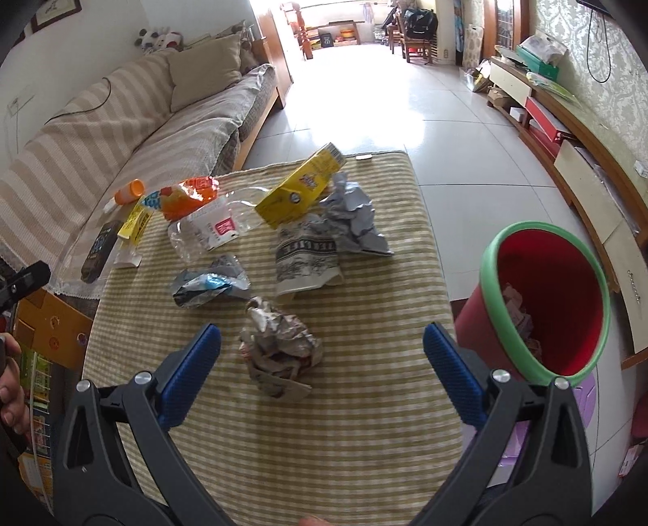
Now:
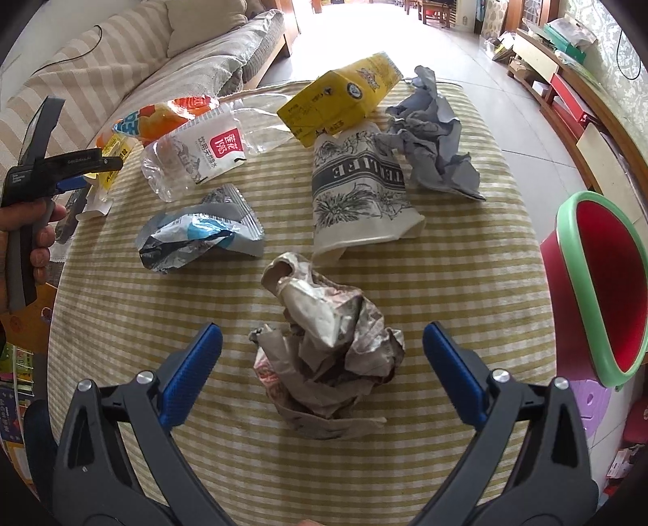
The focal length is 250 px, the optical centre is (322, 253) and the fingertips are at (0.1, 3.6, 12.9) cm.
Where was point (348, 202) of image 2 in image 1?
[290, 268]
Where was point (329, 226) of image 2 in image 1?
[281, 282]
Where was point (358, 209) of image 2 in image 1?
[295, 272]
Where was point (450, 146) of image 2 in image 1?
[361, 223]
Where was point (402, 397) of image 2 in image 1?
[329, 380]
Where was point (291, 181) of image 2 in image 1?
[268, 250]
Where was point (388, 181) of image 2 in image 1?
[322, 251]
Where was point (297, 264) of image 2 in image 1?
[261, 302]
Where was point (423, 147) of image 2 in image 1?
[339, 229]
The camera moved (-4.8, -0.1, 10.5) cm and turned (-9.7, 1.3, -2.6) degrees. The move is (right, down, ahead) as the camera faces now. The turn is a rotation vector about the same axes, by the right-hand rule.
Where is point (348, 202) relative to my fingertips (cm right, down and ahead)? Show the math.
Same point in image 1: (290, 268)
Lens distortion: small
Corrected for the turn = (290, 268) rotated by (9.7, -1.3, 2.6) degrees = (284, 224)
Parallax in x = 284 - 348 = -64 px
Pixels from centre = 284 - 322 = -38 px
Depth = (focal length × move right - pixels from centre × move ahead) / parallax = (250 × (-4.8) - (-38) × 10.5) / (-64) = (-1200 - (-399)) / (-64) = -801 / (-64) = 12.5 cm
Right of the camera = (x - centre x) × depth / focal length = (348 - 322) × 12.5 / 250 = 1.3 cm
Down from the camera = (y - centre y) × depth / focal length = (202 - 253) × 12.5 / 250 = -2.5 cm
From the fingertips = (right, down, depth) - fingertips = (1.3, -2.5, 12.5) - (0.1, 3.6, 12.9) = (1.2, -6.1, -0.4) cm
Would closing now pinch that exact spot? no
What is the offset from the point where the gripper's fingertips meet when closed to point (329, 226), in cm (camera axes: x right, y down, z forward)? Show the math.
Same point in image 1: (281, 282)
Lens distortion: small
Corrected for the turn = (281, 282) rotated by (9.7, -1.3, 2.6) degrees = (275, 238)
Parallax in x = 275 - 329 = -54 px
Pixels from centre = 275 - 322 = -47 px
Depth = (focal length × move right - pixels from centre × move ahead) / parallax = (250 × (-4.8) - (-47) × 10.5) / (-54) = (-1200 - (-493.5)) / (-54) = -706.5 / (-54) = 13.1 cm
Right of the camera = (x - centre x) × depth / focal length = (329 - 322) × 13.1 / 250 = 0.4 cm
Down from the camera = (y - centre y) × depth / focal length = (226 - 253) × 13.1 / 250 = -1.4 cm
From the fingertips = (right, down, depth) - fingertips = (0.4, -1.4, 13.1) - (0.1, 3.6, 12.9) = (0.3, -5.0, 0.2) cm
Would closing now pinch that exact spot? no
